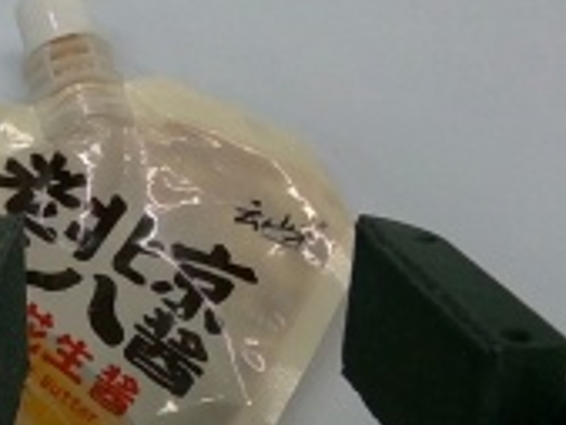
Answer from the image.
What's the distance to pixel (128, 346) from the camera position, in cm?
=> approximately 13.6cm
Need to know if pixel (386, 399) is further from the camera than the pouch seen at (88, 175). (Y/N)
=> N
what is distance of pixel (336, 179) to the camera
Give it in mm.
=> approximately 181mm
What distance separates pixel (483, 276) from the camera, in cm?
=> approximately 8.8cm
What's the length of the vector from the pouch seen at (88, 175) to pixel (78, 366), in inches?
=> approximately 1.7in
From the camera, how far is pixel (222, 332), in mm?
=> approximately 146mm
